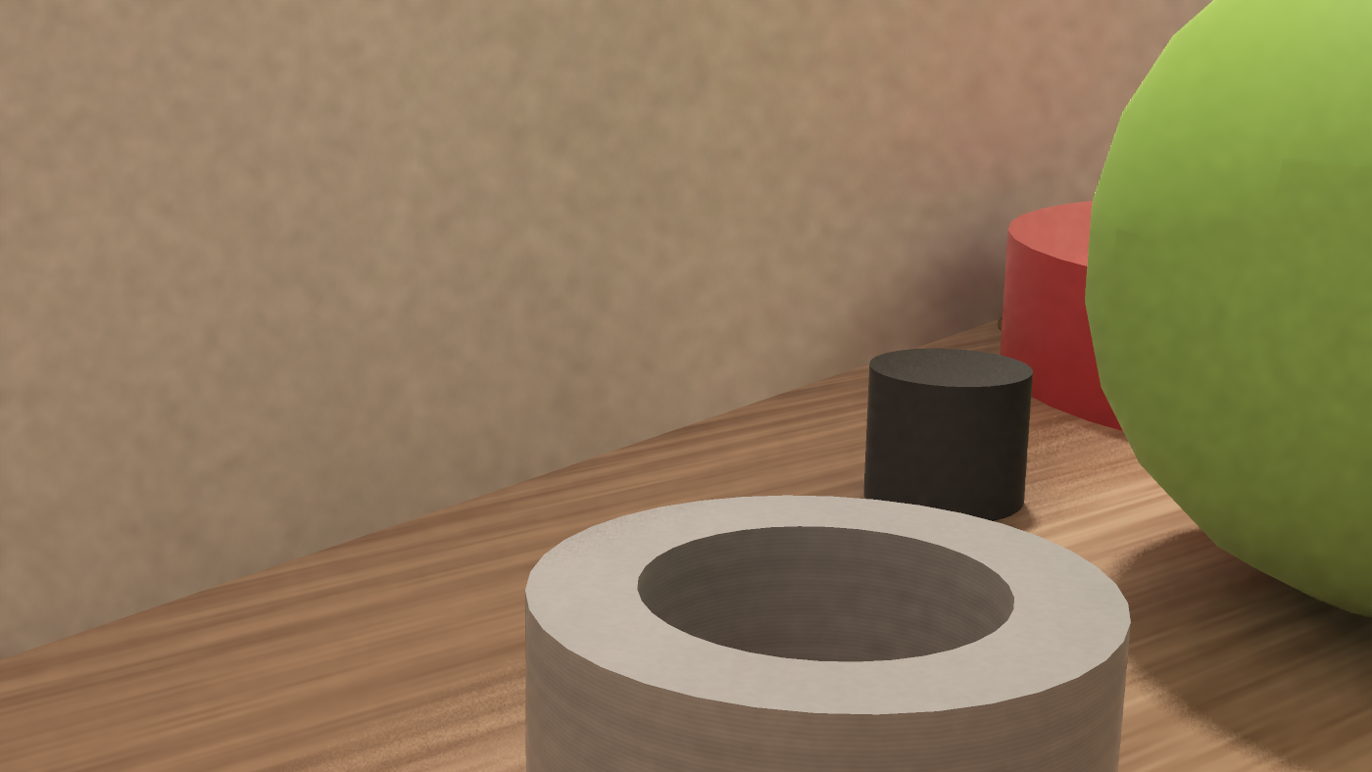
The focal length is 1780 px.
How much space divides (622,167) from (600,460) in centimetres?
4.2

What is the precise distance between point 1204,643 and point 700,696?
82mm

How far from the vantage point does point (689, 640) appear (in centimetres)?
14.0

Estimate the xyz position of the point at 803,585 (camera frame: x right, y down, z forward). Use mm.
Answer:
(11, 19, 169)

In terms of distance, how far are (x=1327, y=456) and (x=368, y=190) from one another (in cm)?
11.1

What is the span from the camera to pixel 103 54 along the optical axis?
17.9 centimetres

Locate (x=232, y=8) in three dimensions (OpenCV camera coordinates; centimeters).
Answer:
(-4.9, -4.1, 19.1)

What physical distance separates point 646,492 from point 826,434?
40mm

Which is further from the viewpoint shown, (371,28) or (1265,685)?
(371,28)

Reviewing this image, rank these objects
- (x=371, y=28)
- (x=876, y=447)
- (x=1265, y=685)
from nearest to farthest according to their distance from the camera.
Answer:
(x=1265, y=685) < (x=371, y=28) < (x=876, y=447)

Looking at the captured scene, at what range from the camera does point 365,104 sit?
0.208 meters

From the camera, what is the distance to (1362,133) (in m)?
0.164

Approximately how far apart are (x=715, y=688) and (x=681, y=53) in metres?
0.142

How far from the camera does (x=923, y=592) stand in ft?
0.541

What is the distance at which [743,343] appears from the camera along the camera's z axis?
280 millimetres

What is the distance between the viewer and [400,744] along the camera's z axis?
0.164 m

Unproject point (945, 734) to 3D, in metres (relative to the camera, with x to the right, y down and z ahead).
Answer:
(0.019, 0.025, 0.129)

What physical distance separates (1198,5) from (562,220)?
0.222 m

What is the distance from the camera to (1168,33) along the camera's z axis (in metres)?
0.394

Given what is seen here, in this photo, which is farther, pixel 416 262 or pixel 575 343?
pixel 575 343

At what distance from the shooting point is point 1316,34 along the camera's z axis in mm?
171

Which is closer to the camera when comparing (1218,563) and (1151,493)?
(1218,563)

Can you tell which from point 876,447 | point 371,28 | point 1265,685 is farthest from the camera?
point 876,447
